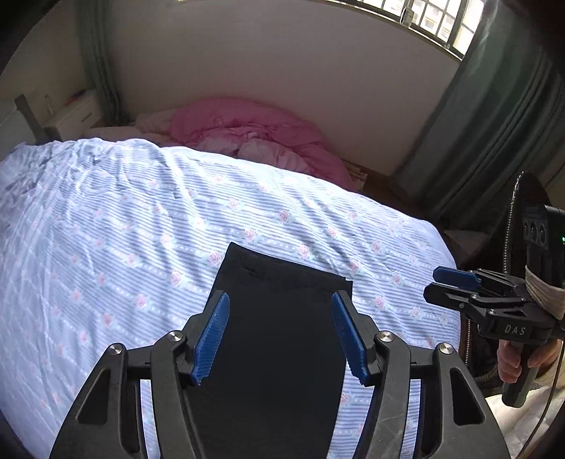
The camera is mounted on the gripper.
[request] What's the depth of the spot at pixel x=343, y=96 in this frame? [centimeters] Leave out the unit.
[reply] 86.5
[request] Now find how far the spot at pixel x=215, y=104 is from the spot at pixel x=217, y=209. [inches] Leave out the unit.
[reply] 35.3
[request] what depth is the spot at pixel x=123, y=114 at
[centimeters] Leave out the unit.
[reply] 106.0
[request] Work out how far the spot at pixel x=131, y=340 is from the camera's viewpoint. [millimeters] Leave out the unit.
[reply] 224
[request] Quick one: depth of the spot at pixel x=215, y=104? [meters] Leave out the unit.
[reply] 0.928
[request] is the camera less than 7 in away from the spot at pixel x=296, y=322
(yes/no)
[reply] no
